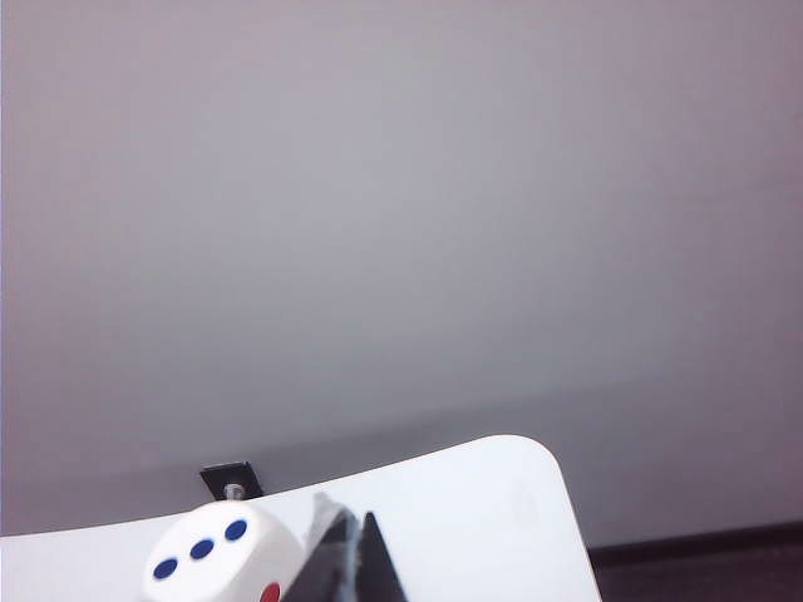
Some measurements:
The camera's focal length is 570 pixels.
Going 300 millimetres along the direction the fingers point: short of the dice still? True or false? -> False.
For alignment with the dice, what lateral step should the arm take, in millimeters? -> 111 left
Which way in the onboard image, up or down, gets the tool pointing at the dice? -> down
